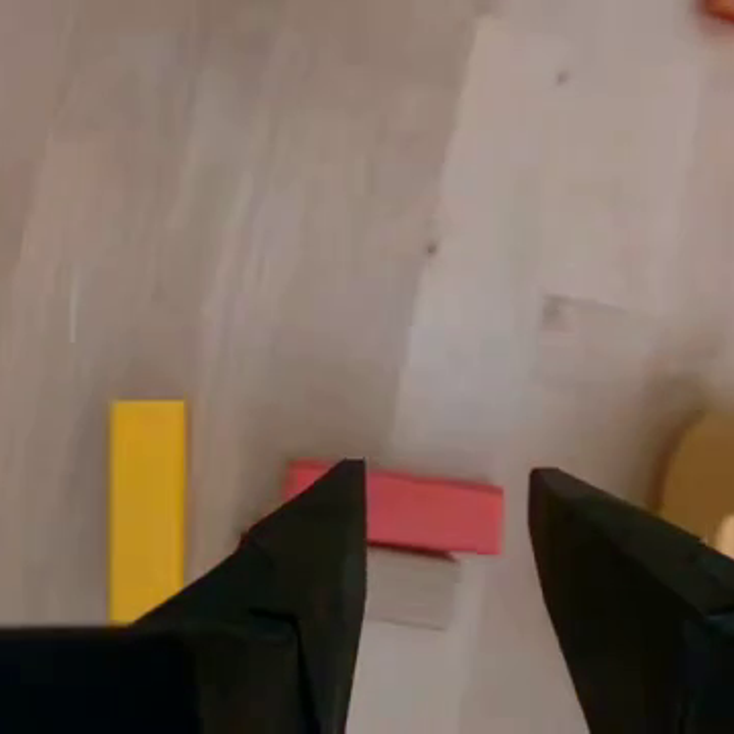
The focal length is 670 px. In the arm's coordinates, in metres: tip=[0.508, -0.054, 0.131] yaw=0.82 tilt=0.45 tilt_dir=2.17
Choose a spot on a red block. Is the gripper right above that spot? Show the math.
Red block: at (416, 508)
Going straight down, the gripper lands at: (373, 453)
Gap right in the picture ≈ 0.015 m
Gap up in the picture ≈ -0.019 m
Picture right, in the arm's axes = (cos(yaw), sin(yaw)) = (cos(0.82), sin(0.82)) = (0.682, 0.731)
Picture up, in the arm's axes = (-sin(yaw), cos(yaw)) = (-0.731, 0.682)
Move = gap right × picture right + gap up × picture up = 0.015 × (0.682, 0.731) + (-0.019) × (-0.731, 0.682) = (0.024, -0.002) m
Target = tip + move = (0.508, -0.054) + (0.024, -0.002) = (0.532, -0.056) m
Length of the move = √(0.024² + (-0.002)²) = 0.024 m
Lined up (within 0.02 m)? 0.024 ≥ 0.02, so no
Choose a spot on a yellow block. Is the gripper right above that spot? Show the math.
Yellow block: at (147, 506)
Going straight down, the gripper lands at: (373, 453)
Gap right in the picture ≈ -0.075 m
Gap up in the picture ≈ -0.017 m
Picture right, in the arm's axes = (cos(yaw), sin(yaw)) = (cos(0.82), sin(0.82)) = (0.682, 0.731)
Picture up, in the arm's axes = (-sin(yaw), cos(yaw)) = (-0.731, 0.682)
Move = gap right × picture right + gap up × picture up = -0.075 × (0.682, 0.731) + (-0.017) × (-0.731, 0.682) = (-0.039, -0.066) m
Target = tip + move = (0.508, -0.054) + (-0.039, -0.066) = (0.469, -0.120) m
Length of the move = √((-0.039)² + (-0.066)²) = 0.077 m
Lined up (within 0.02 m)? 0.077 ≥ 0.02, so no
